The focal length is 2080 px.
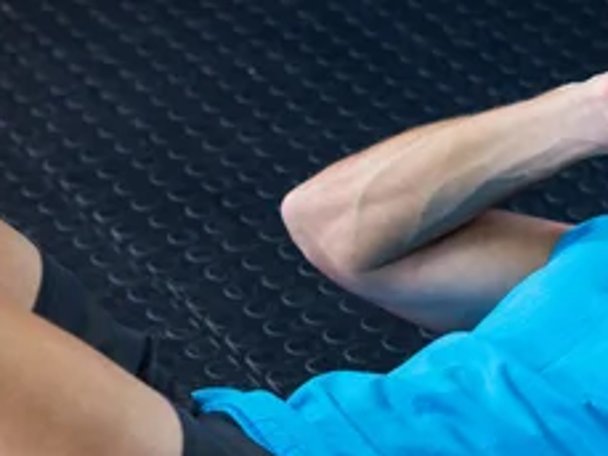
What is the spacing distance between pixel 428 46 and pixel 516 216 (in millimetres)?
1173

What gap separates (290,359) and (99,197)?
55 centimetres

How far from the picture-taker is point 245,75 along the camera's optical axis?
3532 mm

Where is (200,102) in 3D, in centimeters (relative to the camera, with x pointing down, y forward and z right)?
(-21, 346, -17)

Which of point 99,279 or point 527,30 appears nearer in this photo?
point 99,279

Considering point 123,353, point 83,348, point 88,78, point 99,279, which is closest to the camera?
point 83,348

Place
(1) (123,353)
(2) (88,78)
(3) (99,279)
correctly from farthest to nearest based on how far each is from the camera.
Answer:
(2) (88,78), (3) (99,279), (1) (123,353)

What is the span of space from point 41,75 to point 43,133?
21 centimetres

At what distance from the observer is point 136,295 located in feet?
9.72

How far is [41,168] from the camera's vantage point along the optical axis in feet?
10.8

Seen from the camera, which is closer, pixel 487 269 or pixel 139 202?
pixel 487 269

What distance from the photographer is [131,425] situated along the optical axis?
1.75m

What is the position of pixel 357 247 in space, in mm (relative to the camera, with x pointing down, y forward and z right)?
(23, 2445, 62)

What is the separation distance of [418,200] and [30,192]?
38.6 inches

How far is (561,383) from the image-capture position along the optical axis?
6.83ft

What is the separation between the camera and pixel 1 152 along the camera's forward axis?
3.33 meters

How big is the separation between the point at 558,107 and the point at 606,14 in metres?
1.35

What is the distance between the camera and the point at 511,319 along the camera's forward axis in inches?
86.9

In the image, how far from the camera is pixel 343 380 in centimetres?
215

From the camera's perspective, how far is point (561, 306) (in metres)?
2.18

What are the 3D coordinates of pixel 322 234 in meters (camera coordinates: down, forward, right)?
(0.01, 2.48, 0.02)

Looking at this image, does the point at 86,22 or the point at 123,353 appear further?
the point at 86,22

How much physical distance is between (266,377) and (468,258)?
17.4 inches
